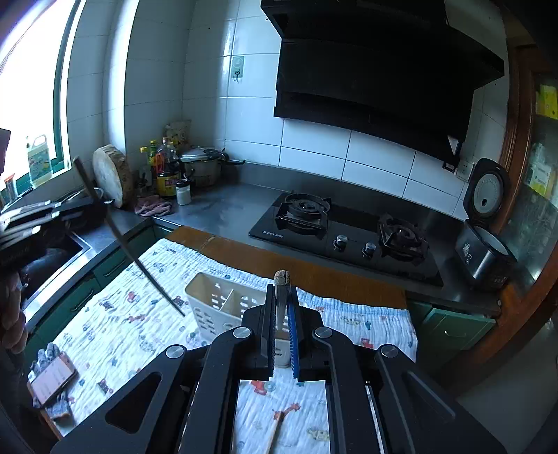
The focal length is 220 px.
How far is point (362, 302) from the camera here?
20.34 inches

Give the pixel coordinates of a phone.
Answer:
[52, 379]

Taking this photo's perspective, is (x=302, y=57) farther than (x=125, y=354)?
Yes

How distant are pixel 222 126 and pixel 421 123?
39.12 inches

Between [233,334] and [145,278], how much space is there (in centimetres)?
54.9

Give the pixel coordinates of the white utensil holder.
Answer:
(213,304)

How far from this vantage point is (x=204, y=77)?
2.953 feet

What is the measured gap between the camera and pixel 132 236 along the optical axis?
2.343 feet

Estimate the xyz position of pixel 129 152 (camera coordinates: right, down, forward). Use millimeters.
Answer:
(-731, -422, 812)

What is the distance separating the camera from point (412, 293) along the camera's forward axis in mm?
579

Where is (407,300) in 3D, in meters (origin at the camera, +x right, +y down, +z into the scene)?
(0.423, 0.204, 0.591)

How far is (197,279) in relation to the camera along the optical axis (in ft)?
1.146

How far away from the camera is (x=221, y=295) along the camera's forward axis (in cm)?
36.9

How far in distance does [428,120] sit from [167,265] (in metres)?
1.107

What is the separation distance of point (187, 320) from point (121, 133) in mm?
941

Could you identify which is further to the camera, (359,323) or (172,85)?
(172,85)

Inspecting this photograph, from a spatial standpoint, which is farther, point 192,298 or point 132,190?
point 132,190

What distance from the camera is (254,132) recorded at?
1.010m

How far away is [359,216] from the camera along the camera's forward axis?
958 millimetres
